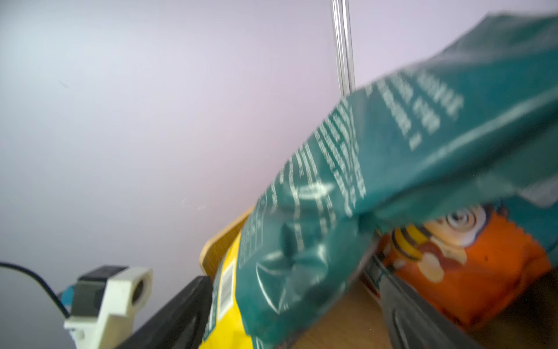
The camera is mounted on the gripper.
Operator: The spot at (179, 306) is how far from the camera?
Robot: 7.5 cm
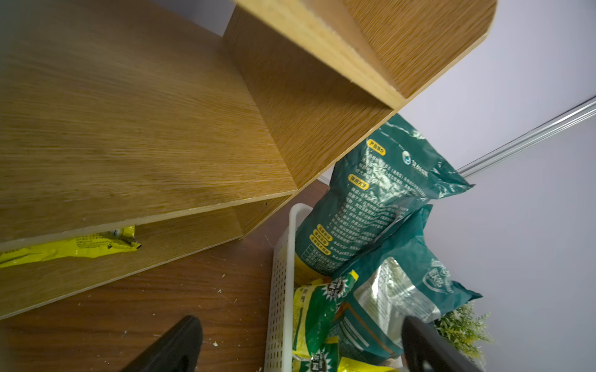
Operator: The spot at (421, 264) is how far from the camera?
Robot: 30.1 cm
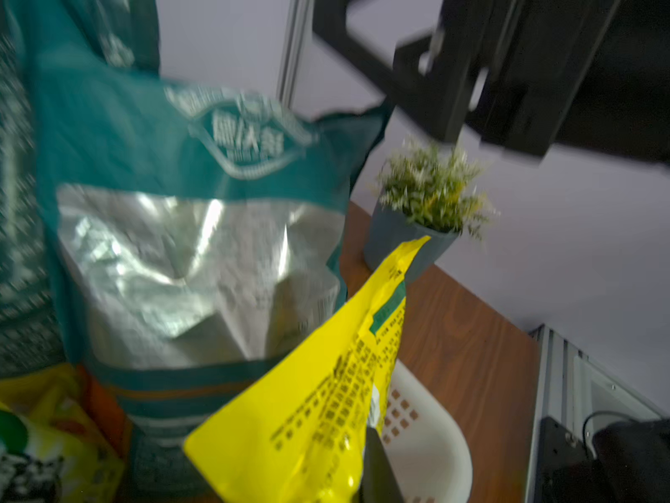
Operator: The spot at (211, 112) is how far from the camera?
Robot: 13.1 cm
